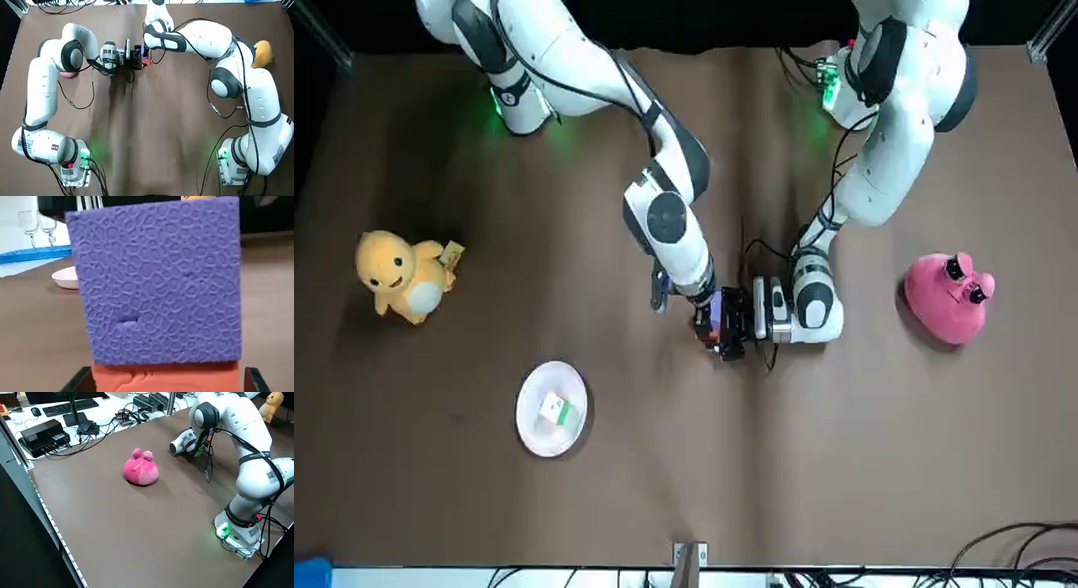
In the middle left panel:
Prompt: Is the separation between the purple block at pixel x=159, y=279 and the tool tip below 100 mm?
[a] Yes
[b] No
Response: a

